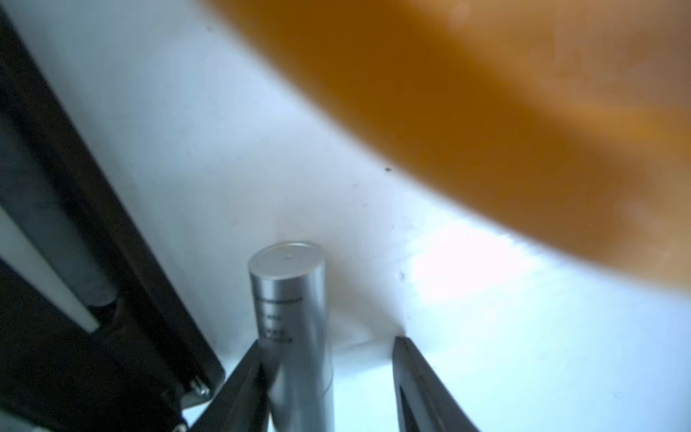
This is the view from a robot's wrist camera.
Query: Work out how far the surface at (x=231, y=185) is from the camera's viewpoint.
1. 4.2cm 2. 25.0cm 3. 7.6cm 4. 13.8cm
Result: 3
Query: What's the length of the vector from the surface at (x=269, y=293) to the silver lipstick at (x=289, y=299)?
Result: 0.6cm.
Query: Find the distance between the silver lipstick at (x=289, y=299) and the camera.
1. 6.4cm 2. 13.3cm 3. 3.1cm 4. 1.5cm
Result: 1
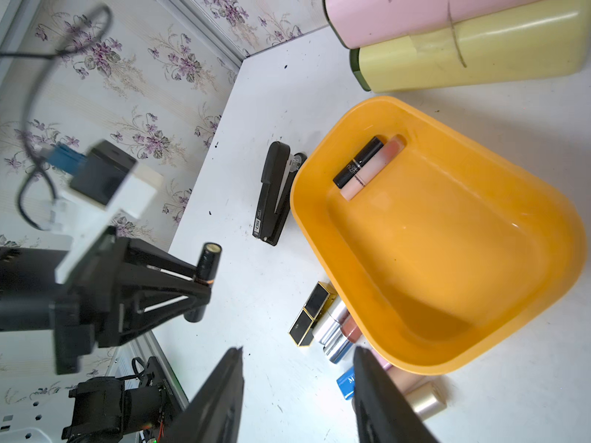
Query: Work out how far the surface at (x=59, y=123) is from the camera's viewpoint.
1. 114.2cm 2. 52.6cm
Result: 2
Query: What's the length of the vector from the black stapler at (x=273, y=195) to the black tube at (x=358, y=162)?
1. 13.8cm 2. 6.7cm
Result: 1
Query: Find the distance between the black stapler at (x=273, y=195) and the camera.
1. 178.5cm 2. 38.8cm 3. 83.2cm
Result: 2
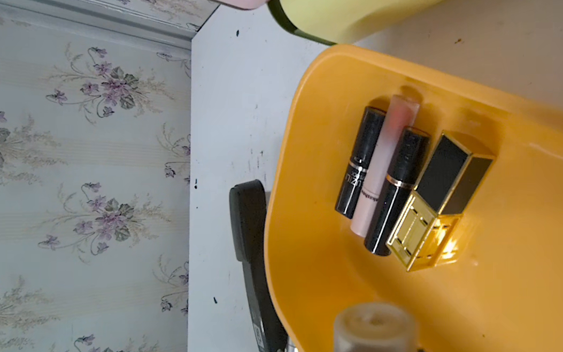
Query: Work out how far the surface at (x=536, y=148) is from the camera's viewpoint.
1. 14.8cm 2. 21.3cm
Result: 1
Query: What's the length of the vector from the taupe lipstick at (x=374, y=341) to the surface at (x=28, y=224)?
1. 147.5cm 2. 70.0cm
Result: 2
Query: Find the distance between the surface at (x=332, y=233) and the camera.
1. 27.3cm 2. 54.5cm 3. 108.9cm 4. 13.7cm
Result: 1
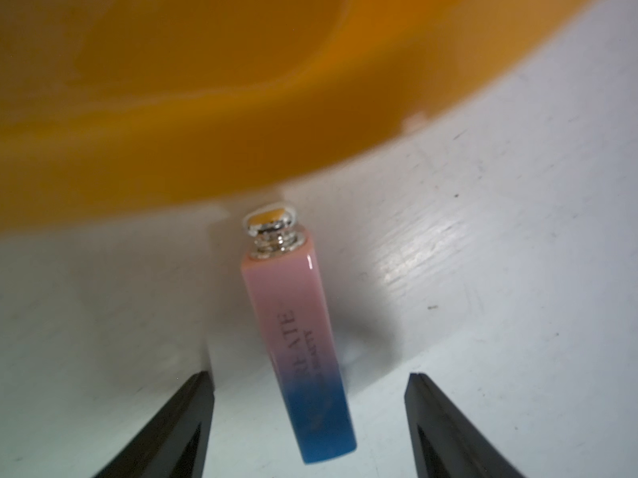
Query: Work out how far the surface at (x=621, y=329) is from the camera's viewpoint.
1. 11.0cm 2. 23.8cm 3. 2.4cm 4. 5.1cm
Result: 1
Query: What's the length of the vector from the surface at (x=237, y=220) to the pink-to-blue lipstick at (x=297, y=343)?
1. 17.8cm 2. 4.0cm 3. 37.7cm 4. 8.4cm
Result: 2
Query: Find the distance between the pink-to-blue lipstick at (x=297, y=343) and the camera.
1. 7.8cm 2. 4.6cm
Result: 1
